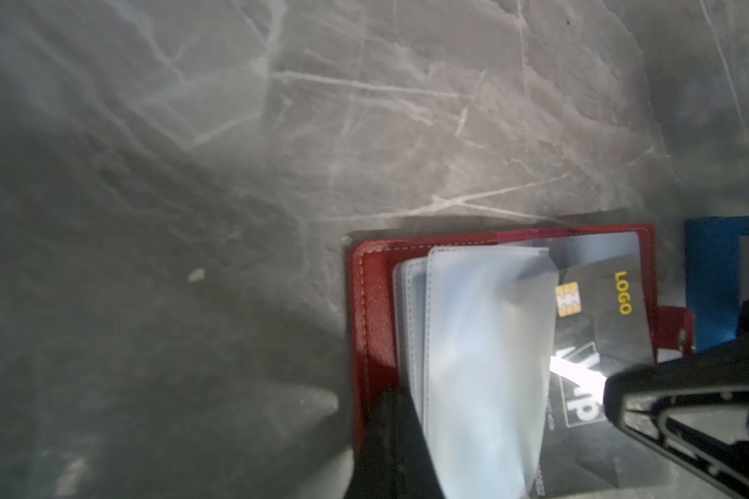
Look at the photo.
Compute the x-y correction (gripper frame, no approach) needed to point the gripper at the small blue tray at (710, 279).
7.9 in right; 0.9 in down.
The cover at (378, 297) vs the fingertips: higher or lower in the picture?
Higher.
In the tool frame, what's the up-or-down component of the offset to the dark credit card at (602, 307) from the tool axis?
0.2 in up.
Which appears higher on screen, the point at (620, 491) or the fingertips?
The fingertips.
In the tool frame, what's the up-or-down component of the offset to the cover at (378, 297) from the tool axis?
1.2 in up.
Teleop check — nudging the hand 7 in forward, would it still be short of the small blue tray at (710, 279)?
No.
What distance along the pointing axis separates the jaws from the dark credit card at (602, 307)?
1.5 in.
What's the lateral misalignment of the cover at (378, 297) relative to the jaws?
0.2 in left.
